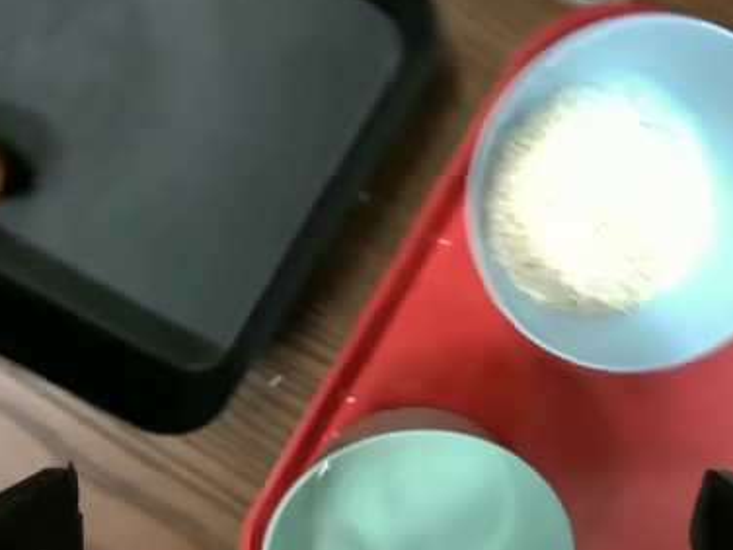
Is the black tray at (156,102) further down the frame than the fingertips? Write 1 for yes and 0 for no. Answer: 0
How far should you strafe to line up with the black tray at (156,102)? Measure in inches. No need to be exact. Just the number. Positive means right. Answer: -3
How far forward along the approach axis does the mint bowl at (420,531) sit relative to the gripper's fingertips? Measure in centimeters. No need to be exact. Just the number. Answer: 14
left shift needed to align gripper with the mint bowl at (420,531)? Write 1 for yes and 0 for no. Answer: 0
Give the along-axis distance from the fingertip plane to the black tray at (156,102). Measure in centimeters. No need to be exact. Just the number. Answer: 17
